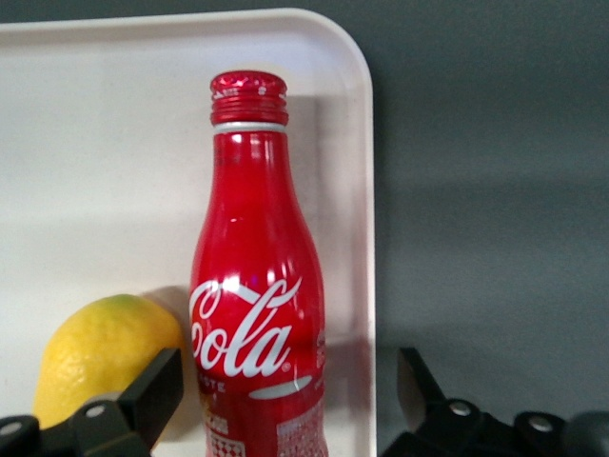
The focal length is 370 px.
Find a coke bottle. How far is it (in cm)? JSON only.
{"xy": [256, 314], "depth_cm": 12.3}
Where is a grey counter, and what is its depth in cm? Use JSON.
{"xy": [495, 189], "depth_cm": 16.7}
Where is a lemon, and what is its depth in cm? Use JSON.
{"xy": [100, 362], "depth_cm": 13.3}
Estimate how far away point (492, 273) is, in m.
0.17
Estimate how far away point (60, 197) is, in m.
0.18
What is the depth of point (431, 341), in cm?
17.7
